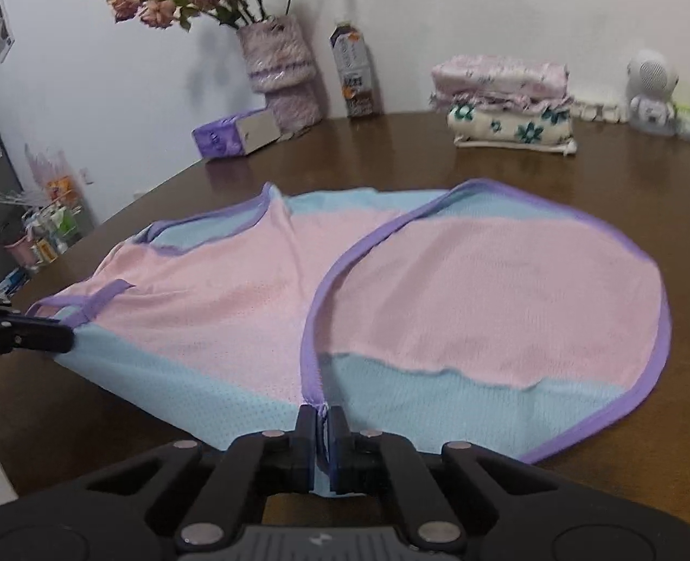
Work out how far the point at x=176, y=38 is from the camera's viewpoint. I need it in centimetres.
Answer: Estimated at 88.0 cm.
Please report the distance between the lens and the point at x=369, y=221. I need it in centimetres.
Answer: Estimated at 34.1 cm.
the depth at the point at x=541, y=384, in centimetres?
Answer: Maybe 17.4 cm.
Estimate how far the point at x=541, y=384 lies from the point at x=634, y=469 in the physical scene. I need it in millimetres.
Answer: 64 mm or so.
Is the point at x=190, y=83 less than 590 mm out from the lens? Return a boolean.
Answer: False
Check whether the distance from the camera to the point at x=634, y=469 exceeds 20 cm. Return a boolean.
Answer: False
